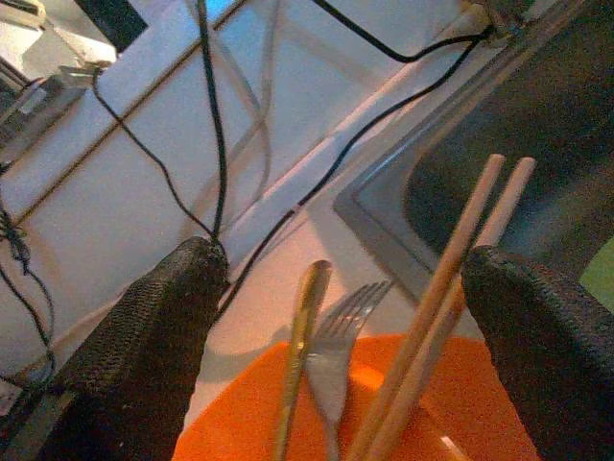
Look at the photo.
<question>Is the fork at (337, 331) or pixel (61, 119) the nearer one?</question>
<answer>fork at (337, 331)</answer>
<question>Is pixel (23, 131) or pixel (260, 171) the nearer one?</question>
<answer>pixel (23, 131)</answer>
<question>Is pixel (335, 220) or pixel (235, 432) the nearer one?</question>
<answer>pixel (235, 432)</answer>
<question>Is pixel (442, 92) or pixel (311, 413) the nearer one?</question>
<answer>pixel (311, 413)</answer>
